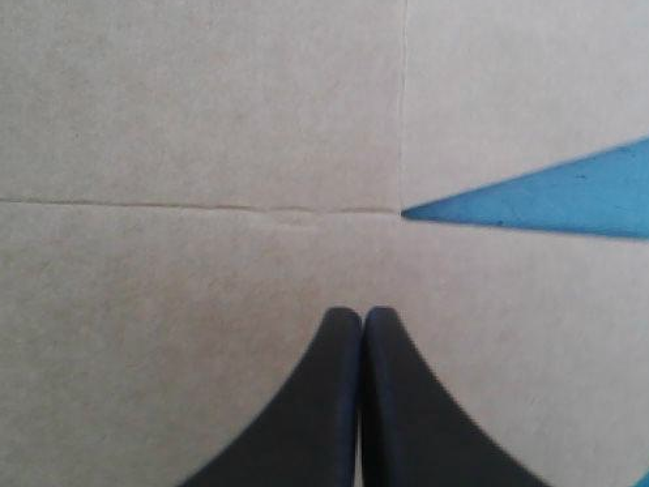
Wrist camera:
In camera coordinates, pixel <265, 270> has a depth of 19.5 centimetres.
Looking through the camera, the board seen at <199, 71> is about 19.0 centimetres away.
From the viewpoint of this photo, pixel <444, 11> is 18.7 centimetres away.
